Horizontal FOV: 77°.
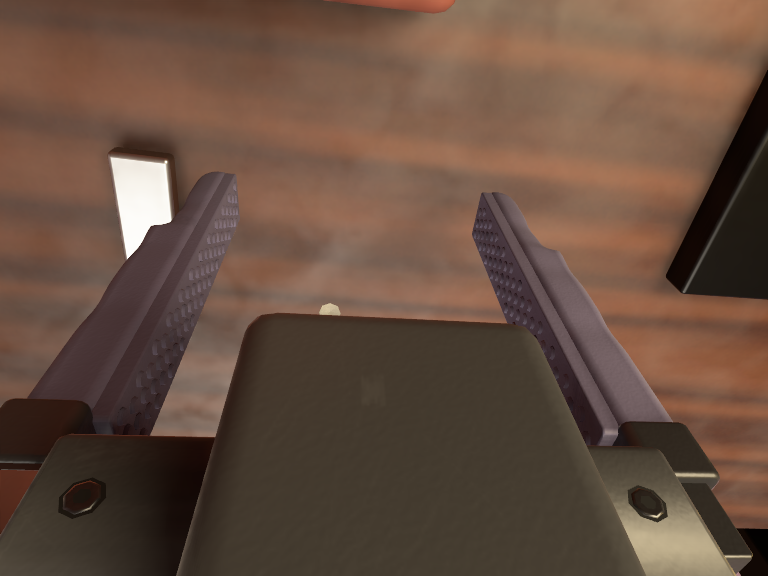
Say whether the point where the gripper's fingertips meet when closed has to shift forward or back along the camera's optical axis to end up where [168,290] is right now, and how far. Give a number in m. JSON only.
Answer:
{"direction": "back", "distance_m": 0.062}

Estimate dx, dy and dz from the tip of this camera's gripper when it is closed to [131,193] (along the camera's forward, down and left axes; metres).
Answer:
(0.016, -0.007, 0.086)

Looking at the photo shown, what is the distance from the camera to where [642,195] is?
0.200 metres

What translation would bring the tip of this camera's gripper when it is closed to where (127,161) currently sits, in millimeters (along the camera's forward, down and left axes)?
(9, -17, 84)

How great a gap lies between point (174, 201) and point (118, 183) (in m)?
0.020

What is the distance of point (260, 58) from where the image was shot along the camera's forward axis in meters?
0.166

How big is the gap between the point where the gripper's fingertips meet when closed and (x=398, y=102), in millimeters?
42

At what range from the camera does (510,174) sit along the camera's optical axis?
0.193 meters

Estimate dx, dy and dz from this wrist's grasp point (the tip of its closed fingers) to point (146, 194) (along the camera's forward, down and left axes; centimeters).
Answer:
(1.7, -0.7, 8.1)

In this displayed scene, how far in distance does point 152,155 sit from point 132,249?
0.041 m

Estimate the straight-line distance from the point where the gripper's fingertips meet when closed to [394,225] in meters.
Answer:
0.039

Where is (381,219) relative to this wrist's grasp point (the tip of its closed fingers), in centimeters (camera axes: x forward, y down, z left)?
(3.5, 0.0, -0.7)

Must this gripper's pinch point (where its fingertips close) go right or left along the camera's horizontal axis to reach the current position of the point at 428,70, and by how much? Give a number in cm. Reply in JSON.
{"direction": "right", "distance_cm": 2.4}

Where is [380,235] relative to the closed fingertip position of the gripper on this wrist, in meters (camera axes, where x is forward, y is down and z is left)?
(0.039, 0.006, -0.007)

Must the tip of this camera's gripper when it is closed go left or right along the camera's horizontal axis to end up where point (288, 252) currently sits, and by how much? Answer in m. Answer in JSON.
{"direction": "left", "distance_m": 0.033}

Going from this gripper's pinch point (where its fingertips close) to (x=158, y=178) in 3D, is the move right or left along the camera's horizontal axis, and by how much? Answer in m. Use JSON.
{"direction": "left", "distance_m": 0.075}

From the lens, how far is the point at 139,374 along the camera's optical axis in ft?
0.281

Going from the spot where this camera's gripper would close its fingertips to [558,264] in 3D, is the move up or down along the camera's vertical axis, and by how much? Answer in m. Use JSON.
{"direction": "down", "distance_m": 0.022}

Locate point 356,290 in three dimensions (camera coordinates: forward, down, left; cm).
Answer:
(22.0, 0.1, 1.2)
